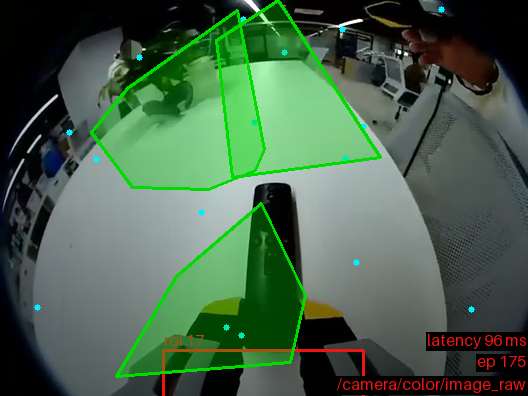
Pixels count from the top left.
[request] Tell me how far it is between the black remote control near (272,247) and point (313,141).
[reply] It comes to 18.8 cm.
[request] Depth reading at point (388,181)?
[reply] The camera is 18.8 cm from point (388,181).
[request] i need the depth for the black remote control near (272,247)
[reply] That's 12.5 cm.
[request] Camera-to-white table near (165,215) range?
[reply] It's 18.5 cm away.
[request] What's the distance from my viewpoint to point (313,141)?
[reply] Somewhere near 24.3 cm.
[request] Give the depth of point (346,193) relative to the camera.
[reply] 18.3 cm.
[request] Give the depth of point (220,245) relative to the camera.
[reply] 15.9 cm.
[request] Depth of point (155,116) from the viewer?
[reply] Roughly 32.8 cm.
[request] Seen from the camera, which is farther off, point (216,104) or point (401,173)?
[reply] Point (216,104) is farther.
